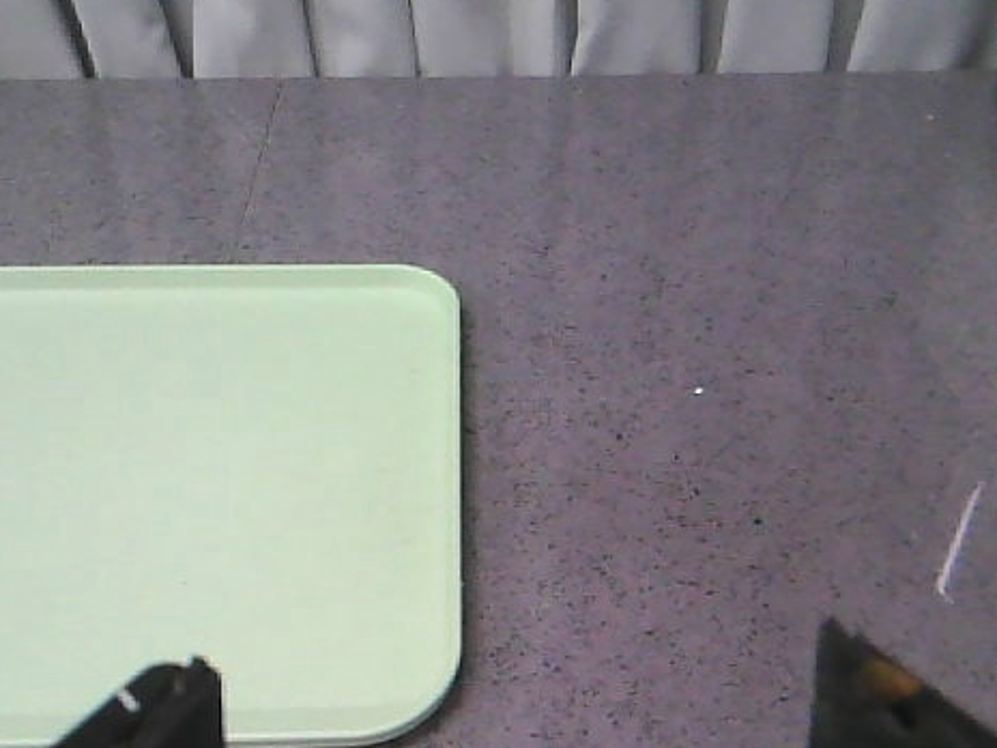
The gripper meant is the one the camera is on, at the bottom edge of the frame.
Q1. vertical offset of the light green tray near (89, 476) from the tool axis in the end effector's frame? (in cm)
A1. Down: 9.3 cm.

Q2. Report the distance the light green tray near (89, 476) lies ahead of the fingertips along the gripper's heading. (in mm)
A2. Approx. 299 mm.

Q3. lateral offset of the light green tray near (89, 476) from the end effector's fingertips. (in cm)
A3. Left: 16.7 cm.

